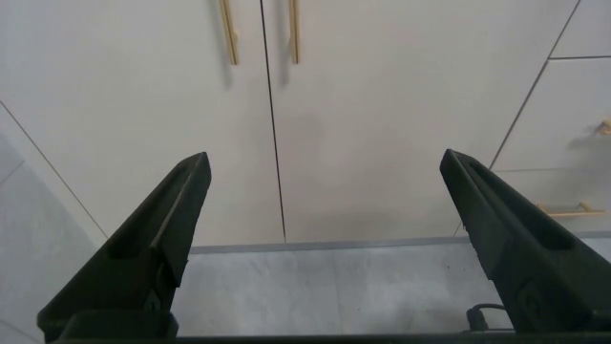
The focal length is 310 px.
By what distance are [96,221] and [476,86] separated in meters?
0.71

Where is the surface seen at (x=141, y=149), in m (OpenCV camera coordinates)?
(-0.261, -0.042, 0.499)

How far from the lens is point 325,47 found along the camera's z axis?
393 millimetres

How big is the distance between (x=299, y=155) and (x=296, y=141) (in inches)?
1.09

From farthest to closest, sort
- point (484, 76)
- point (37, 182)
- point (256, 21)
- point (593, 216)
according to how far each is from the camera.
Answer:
point (593, 216)
point (37, 182)
point (484, 76)
point (256, 21)

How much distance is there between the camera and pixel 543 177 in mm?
574

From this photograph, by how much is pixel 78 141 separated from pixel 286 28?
376 mm

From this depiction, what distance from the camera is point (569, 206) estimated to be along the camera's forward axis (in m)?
0.64

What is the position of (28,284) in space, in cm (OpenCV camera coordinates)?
(-46.0, 18.1, 51.4)

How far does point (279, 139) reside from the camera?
0.49 meters

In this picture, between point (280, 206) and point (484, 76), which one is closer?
point (484, 76)

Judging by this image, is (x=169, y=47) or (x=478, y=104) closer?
(x=169, y=47)

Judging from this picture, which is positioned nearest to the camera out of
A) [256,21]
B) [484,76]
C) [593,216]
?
[256,21]

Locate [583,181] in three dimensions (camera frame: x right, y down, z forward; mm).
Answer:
(533, 11, 587)

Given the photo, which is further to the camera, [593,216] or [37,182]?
[593,216]

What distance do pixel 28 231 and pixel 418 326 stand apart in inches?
30.21

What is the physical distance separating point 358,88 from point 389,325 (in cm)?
52.1

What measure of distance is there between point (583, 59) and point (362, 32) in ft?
1.02

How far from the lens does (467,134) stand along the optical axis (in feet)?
1.63

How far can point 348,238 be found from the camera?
679 millimetres

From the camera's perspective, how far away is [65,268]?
1.930 feet

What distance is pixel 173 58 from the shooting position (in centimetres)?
39.8

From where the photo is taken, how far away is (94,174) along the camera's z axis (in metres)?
0.54
